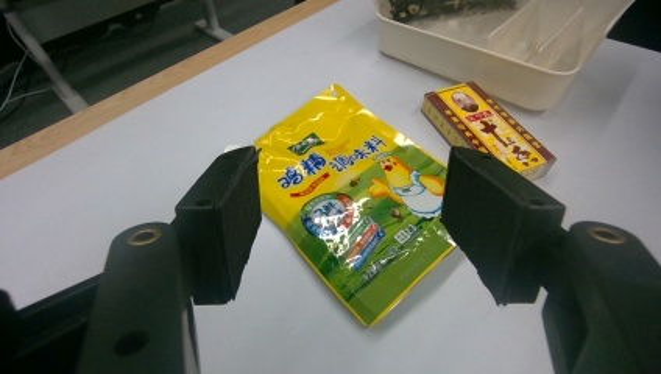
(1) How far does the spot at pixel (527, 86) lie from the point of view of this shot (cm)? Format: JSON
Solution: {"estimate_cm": 33.0}
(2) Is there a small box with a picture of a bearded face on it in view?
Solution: yes
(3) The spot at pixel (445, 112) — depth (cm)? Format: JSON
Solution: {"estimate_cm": 32.3}
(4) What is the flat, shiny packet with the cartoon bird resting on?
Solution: the tabletop
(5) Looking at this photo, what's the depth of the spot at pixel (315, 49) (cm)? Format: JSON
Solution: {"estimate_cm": 44.5}
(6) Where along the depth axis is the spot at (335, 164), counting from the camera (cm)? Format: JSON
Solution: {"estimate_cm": 29.3}
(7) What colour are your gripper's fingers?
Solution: black
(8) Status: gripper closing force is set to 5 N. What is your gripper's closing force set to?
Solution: The closing force is set to 5 N.
